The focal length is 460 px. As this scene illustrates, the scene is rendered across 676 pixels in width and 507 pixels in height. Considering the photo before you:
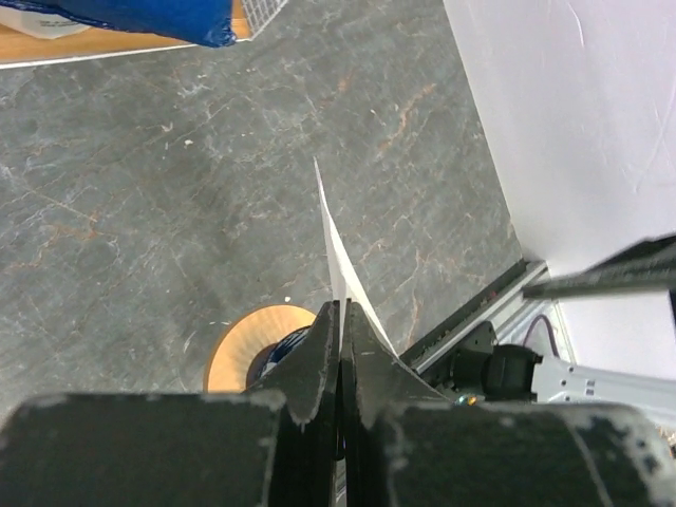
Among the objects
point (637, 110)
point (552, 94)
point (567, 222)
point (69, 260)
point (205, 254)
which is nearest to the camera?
point (69, 260)

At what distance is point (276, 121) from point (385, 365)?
0.494 metres

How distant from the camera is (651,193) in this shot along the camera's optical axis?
2.203 feet

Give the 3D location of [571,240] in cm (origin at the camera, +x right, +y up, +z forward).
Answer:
(41.5, 2.3, 79.7)

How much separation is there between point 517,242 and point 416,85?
33.6 cm

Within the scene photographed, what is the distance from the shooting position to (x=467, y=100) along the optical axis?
759mm

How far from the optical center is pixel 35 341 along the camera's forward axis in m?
0.393

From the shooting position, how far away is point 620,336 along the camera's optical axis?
0.806m

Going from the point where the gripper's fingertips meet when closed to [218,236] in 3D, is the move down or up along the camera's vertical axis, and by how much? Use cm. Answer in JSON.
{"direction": "up", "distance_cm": 3.8}

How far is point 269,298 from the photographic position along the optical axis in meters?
0.524

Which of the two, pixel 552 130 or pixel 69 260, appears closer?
pixel 69 260

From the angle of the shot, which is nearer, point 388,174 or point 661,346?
point 388,174

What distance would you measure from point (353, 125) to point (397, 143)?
81 mm

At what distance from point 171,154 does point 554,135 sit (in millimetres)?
601

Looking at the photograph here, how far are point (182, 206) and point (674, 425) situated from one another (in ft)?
1.791

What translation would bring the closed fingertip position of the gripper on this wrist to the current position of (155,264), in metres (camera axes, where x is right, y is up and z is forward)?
(-0.181, 0.008, 0.305)

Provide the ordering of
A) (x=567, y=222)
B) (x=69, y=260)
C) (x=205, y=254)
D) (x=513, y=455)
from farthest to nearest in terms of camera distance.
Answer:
(x=567, y=222), (x=205, y=254), (x=69, y=260), (x=513, y=455)

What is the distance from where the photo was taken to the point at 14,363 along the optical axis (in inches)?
15.11

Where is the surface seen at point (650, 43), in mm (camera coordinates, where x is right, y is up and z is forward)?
(419, 282, 598)

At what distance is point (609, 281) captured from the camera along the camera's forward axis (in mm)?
147

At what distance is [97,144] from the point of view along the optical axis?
43.1cm

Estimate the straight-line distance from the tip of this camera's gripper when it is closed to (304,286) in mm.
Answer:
406

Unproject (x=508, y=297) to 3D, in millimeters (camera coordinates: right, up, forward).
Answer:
(296, -76, 785)

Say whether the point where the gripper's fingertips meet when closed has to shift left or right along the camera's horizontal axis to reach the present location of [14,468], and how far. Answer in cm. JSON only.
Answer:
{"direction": "left", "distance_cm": 2.3}

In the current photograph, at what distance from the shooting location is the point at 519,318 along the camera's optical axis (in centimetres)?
80.0

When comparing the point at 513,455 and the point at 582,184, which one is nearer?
the point at 513,455

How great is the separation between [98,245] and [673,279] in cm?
43.5
